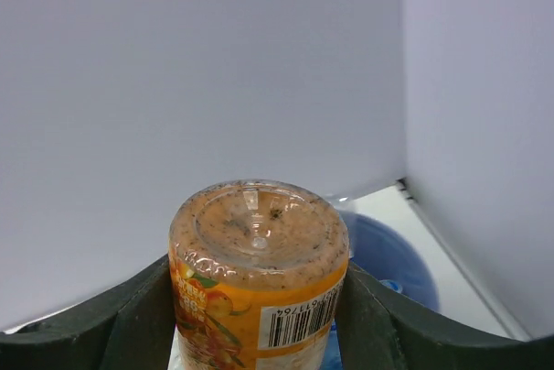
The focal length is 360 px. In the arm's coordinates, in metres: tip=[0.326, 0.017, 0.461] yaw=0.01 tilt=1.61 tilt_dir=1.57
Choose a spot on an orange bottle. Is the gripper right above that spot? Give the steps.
Orange bottle: pixel (276, 316)
Spot straight below the gripper: (257, 263)
Error right in the picture ≈ 0.014 m
Error up in the picture ≈ -0.037 m
Picture right, in the arm's axes = (cos(yaw), sin(yaw)) = (cos(0.01), sin(0.01)) = (1.000, 0.010)
Picture up, in the arm's axes = (-sin(yaw), cos(yaw)) = (-0.010, 1.000)
Move = error right × picture right + error up × picture up = 0.014 × (1.000, 0.010) + (-0.037) × (-0.010, 1.000) = (0.014, -0.037) m
New position = tip + move = (0.326, 0.017) + (0.014, -0.037) = (0.340, -0.020) m
Length of the move = √(0.014² + (-0.037)²) = 0.040 m
Lined up (within 0.02 m)? 0.040 ≥ 0.02, so no
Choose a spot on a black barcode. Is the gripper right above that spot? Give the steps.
Black barcode: pixel (294, 321)
Spot straight below the gripper: (257, 263)
Error right in the picture ≈ 0.018 m
Error up in the picture ≈ -0.037 m
Picture right, in the arm's axes = (cos(yaw), sin(yaw)) = (cos(0.01), sin(0.01)) = (1.000, 0.010)
Picture up, in the arm's axes = (-sin(yaw), cos(yaw)) = (-0.010, 1.000)
Move = error right × picture right + error up × picture up = 0.018 × (1.000, 0.010) + (-0.037) × (-0.010, 1.000) = (0.018, -0.037) m
New position = tip + move = (0.326, 0.017) + (0.018, -0.037) = (0.344, -0.020) m
Length of the move = √(0.018² + (-0.037)²) = 0.041 m
Lined up (within 0.02 m)? 0.041 ≥ 0.02, so no
